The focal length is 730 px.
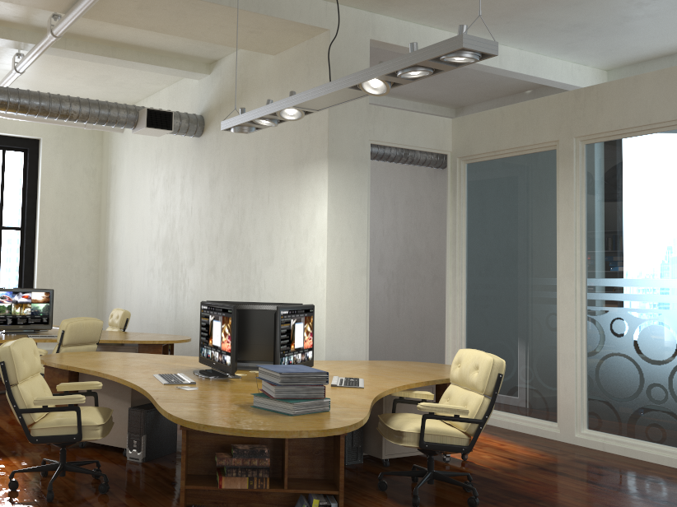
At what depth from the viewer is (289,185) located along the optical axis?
27.0 ft

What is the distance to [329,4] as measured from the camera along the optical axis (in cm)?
776

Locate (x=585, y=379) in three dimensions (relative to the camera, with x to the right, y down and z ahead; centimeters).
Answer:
(230, 118, 750)

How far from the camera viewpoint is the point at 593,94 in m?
7.46

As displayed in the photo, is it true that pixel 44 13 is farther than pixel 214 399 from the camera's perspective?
Yes

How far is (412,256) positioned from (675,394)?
684 cm

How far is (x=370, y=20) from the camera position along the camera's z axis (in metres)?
8.10

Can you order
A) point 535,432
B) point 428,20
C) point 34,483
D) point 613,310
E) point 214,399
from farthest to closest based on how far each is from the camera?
point 428,20
point 535,432
point 613,310
point 34,483
point 214,399

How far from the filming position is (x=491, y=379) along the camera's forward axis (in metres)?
5.18

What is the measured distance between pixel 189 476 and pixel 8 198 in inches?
713

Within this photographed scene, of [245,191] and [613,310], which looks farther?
[245,191]

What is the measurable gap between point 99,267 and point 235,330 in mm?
8655

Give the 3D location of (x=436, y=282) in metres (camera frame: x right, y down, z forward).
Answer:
(1.62, 0.49, 12.98)

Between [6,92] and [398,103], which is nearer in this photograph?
[6,92]

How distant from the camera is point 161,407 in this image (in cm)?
406

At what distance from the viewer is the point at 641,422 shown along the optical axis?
7087mm

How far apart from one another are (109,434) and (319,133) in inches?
150

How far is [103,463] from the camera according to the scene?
5.56 meters

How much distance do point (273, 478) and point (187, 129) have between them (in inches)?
262

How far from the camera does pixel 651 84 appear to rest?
23.1 ft

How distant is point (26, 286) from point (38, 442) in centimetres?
870

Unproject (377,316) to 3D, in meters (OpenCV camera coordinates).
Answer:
(0.70, 1.18, 14.10)

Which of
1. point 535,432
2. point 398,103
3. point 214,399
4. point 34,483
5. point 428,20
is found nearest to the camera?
point 214,399
